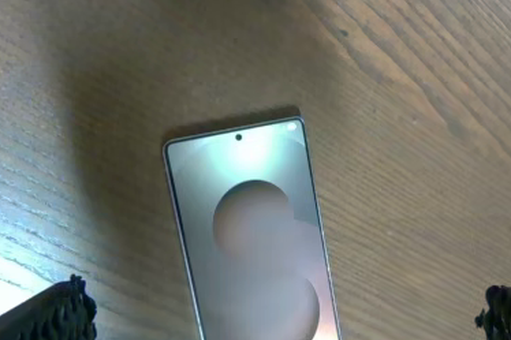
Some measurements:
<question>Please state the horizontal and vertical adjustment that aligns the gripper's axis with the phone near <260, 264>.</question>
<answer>To center the phone near <260, 264> on the tool axis, the gripper moves 1.9 cm left and 8.7 cm down.</answer>
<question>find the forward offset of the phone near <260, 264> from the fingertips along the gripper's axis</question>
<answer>The approach-axis offset between the TCP and the phone near <260, 264> is 11.9 cm.</answer>
